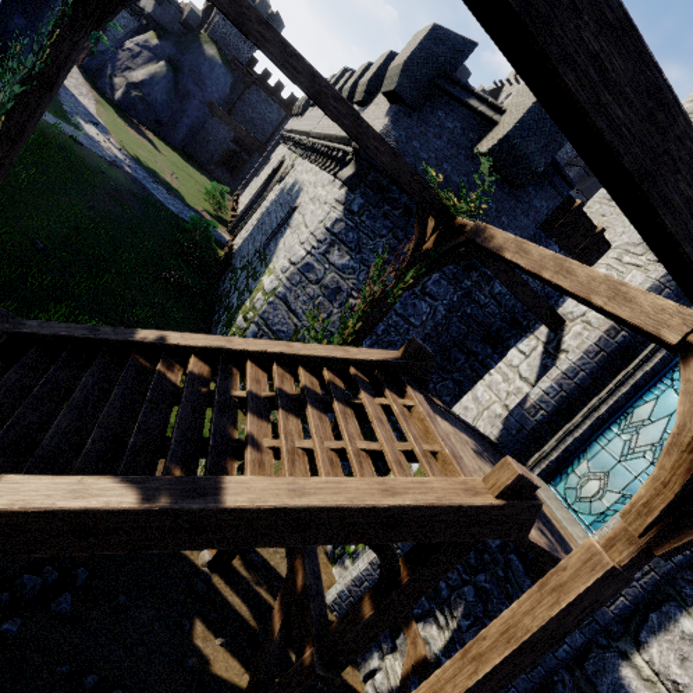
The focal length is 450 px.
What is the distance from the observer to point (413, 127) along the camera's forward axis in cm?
1153

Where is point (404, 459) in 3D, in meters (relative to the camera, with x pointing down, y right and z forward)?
(1.33, 0.68, 5.34)

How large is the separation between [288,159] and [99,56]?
3123 cm

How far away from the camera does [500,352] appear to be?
13.7 metres

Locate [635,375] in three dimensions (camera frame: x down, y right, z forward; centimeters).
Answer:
(47, 492, 757)

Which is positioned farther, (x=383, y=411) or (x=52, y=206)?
(x=52, y=206)

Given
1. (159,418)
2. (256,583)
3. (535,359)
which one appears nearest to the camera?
(159,418)

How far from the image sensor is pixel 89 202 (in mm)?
17381

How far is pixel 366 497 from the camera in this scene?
428 cm

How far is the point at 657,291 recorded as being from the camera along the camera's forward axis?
24.8 ft

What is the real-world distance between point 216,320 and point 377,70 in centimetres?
1054

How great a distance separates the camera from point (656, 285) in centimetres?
757

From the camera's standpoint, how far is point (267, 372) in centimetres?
678

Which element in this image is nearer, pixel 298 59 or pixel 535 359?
pixel 298 59

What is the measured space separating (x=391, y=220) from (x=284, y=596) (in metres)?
9.30

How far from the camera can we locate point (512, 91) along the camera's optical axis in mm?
52065

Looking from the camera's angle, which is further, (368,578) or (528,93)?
(528,93)

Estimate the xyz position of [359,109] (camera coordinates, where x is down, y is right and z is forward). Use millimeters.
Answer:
(-8558, 474, 15567)

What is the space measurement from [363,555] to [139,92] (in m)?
46.2

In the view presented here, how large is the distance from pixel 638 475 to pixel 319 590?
201 inches

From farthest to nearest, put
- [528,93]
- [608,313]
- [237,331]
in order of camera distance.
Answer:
[237,331]
[528,93]
[608,313]

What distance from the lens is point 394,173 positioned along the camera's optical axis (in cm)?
731

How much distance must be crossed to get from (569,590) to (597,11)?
3.56 m
